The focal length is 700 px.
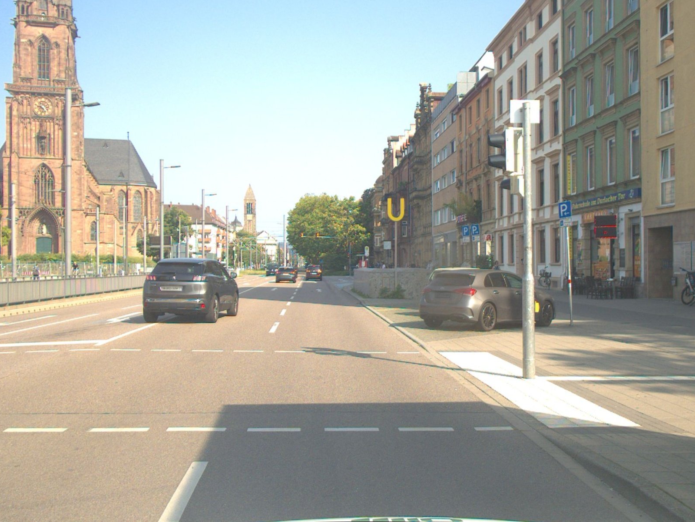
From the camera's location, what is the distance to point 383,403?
7.65 meters

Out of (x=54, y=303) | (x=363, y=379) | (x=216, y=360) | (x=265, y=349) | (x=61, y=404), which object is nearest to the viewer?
(x=61, y=404)

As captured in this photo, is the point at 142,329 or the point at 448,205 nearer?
the point at 142,329

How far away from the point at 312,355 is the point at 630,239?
2312 centimetres

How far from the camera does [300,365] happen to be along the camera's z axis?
10610 millimetres

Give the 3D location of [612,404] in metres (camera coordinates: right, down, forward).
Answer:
(2.89, 1.49, 7.57)

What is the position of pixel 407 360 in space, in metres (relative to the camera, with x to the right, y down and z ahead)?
(0.96, 1.53, 11.25)

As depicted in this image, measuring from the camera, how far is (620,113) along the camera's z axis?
103 feet

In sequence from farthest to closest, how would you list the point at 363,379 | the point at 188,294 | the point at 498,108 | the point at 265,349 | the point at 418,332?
the point at 498,108 > the point at 188,294 > the point at 418,332 > the point at 265,349 > the point at 363,379

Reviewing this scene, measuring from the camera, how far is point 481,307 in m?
16.2

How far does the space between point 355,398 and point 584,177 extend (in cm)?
3071

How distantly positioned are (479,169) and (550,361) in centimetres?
4721

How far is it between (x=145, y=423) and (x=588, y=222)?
32113 millimetres

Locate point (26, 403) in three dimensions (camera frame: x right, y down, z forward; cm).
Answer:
(-336, 143, 747)

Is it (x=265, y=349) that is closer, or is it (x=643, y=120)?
(x=265, y=349)

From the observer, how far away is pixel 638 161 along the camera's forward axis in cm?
3030

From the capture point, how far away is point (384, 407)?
7.40 m

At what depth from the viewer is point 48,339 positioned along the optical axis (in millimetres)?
14569

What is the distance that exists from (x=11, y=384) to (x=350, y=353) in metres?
5.46

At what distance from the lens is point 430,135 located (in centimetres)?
7867

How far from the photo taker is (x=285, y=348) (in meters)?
12.8

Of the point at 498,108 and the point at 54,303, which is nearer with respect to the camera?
the point at 54,303

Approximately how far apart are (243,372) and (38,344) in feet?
19.3
